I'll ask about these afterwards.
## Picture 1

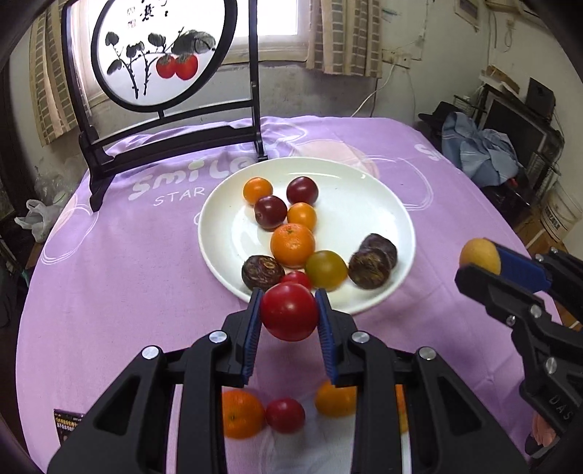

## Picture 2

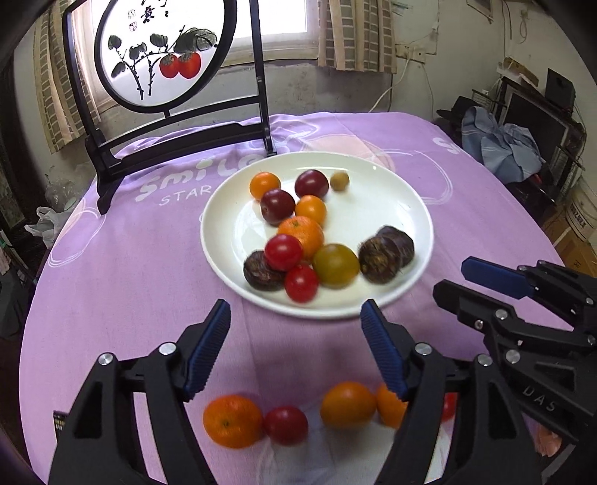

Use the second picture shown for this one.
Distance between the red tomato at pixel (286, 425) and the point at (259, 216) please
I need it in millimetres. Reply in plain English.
roughly 219 millimeters
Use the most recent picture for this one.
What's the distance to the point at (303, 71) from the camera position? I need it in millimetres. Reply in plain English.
About 770 millimeters.
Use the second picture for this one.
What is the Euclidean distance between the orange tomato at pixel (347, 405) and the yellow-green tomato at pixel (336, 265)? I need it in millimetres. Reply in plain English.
About 109 millimeters apart.
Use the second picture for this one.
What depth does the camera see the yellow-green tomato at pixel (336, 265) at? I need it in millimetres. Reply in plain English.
The camera is 185 millimeters from the yellow-green tomato at pixel (336, 265).
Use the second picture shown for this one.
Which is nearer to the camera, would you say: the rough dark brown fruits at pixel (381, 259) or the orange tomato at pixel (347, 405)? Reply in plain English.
The orange tomato, I think.
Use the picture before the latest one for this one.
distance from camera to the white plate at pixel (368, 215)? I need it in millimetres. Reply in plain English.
About 289 millimeters.
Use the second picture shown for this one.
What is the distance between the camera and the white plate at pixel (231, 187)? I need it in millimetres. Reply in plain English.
Maybe 280 millimeters.
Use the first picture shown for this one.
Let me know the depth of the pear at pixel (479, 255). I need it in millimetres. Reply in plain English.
That's 82 millimeters.
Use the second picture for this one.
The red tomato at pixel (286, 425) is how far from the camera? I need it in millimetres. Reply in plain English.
Maybe 117 millimeters.
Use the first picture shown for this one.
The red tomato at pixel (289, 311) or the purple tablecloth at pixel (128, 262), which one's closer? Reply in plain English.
That would be the red tomato.
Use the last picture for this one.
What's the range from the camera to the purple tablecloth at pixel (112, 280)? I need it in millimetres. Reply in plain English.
I'd say 218 millimeters.
